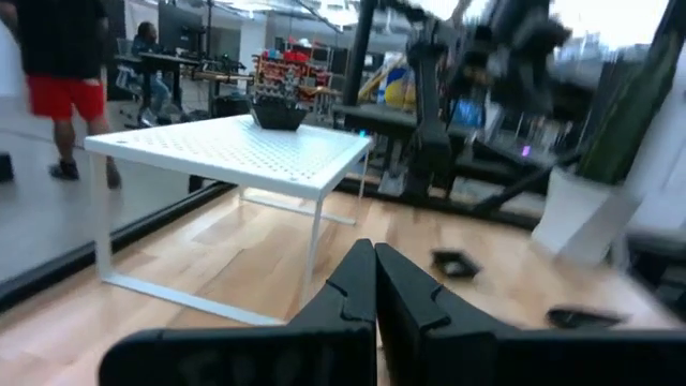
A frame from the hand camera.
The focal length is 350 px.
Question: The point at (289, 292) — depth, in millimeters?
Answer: 398 millimeters

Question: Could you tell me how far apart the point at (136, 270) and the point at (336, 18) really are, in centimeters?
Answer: 321.3 centimeters

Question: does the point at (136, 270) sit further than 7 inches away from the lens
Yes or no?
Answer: yes

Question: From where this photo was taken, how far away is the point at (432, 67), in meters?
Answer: 0.678 meters

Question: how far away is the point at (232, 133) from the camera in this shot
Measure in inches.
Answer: 17.2 inches

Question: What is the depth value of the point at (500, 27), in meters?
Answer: 0.424 meters

